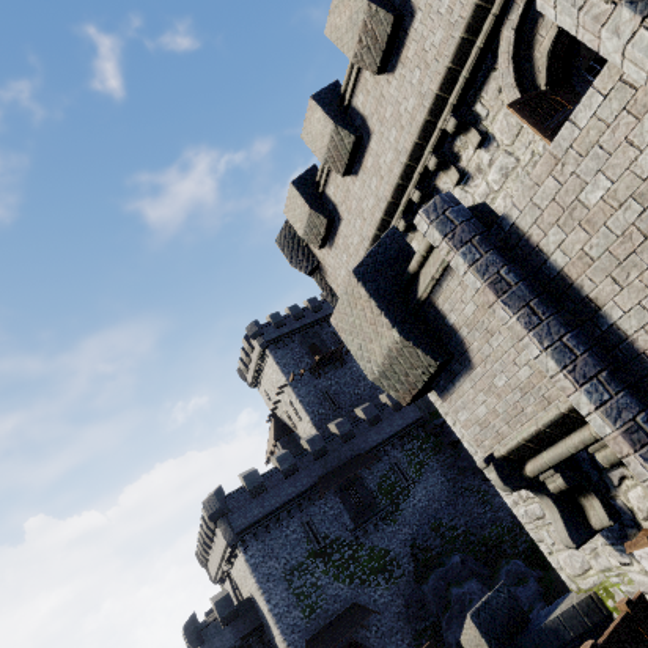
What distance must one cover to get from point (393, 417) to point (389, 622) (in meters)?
15.7

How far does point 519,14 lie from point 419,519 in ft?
140

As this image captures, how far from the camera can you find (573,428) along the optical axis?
5.71 m

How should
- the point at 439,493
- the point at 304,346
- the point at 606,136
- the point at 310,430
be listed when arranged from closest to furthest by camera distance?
the point at 606,136 → the point at 439,493 → the point at 310,430 → the point at 304,346

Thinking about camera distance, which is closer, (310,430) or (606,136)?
(606,136)

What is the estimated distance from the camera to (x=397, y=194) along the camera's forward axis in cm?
1181

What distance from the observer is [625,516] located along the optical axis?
608 centimetres

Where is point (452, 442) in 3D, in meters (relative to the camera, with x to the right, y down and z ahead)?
(12.00, 10.65, 47.82)

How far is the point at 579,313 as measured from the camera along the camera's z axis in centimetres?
543

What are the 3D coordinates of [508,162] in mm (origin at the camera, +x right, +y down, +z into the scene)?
(3597, -3142, 9293)

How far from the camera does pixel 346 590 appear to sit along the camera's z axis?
133 feet

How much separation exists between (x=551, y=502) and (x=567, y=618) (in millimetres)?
7602

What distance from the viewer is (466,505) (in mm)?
45408

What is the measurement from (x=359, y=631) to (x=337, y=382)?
74.8 ft

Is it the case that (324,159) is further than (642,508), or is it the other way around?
(324,159)

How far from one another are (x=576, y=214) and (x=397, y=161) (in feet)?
22.8

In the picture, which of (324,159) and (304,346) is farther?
(304,346)

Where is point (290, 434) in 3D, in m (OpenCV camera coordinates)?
(-3.57, 11.95, 58.31)

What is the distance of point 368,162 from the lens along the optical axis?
12210mm

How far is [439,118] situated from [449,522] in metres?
40.8

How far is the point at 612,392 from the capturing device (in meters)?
5.04

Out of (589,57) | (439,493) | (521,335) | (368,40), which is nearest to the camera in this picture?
(521,335)

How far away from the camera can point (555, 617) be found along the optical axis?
1222 centimetres
